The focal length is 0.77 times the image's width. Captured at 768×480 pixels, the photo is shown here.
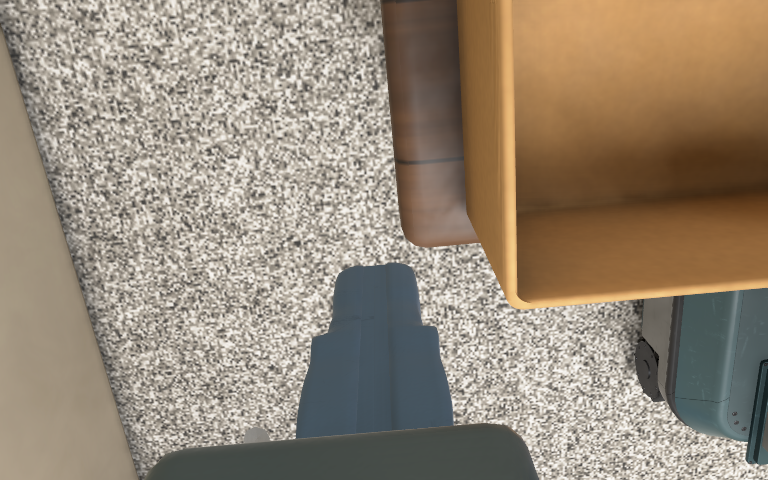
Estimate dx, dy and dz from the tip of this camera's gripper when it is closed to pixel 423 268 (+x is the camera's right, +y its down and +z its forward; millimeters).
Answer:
(79, 41, 993)

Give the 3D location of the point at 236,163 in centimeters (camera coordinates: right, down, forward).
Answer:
(-26.9, -14.0, 108.2)

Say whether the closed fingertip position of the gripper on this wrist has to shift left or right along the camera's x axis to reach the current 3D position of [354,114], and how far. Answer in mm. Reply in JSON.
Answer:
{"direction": "left", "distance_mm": 51}

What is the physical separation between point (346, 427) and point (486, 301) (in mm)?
1114

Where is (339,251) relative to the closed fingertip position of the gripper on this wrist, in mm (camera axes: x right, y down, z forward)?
(-84, 8, 978)

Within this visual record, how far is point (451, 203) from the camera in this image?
361 millimetres

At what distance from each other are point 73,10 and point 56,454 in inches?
29.69

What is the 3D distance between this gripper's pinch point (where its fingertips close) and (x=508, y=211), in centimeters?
9.0

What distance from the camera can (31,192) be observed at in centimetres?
101.9

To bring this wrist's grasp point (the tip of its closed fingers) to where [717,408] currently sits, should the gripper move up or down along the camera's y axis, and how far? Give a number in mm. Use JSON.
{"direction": "down", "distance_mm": 264}

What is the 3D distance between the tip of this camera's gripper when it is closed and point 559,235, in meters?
0.177

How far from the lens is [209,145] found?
1.069m

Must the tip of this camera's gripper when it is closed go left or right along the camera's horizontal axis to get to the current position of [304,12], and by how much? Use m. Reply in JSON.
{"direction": "left", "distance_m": 0.131}

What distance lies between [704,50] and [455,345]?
955 millimetres

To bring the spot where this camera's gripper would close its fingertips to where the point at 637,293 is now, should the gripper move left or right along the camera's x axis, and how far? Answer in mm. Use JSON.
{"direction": "right", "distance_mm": 109}

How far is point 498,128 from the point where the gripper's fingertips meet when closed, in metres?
0.099

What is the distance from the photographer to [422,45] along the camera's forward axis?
32.8 cm

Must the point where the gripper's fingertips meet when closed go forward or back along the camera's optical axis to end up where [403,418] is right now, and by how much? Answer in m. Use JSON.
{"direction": "back", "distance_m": 0.068}

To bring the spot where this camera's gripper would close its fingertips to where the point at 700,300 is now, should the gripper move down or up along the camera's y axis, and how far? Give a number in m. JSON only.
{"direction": "down", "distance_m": 0.083}

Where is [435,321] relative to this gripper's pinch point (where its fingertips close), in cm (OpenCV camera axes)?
(10.6, 15.1, 103.5)
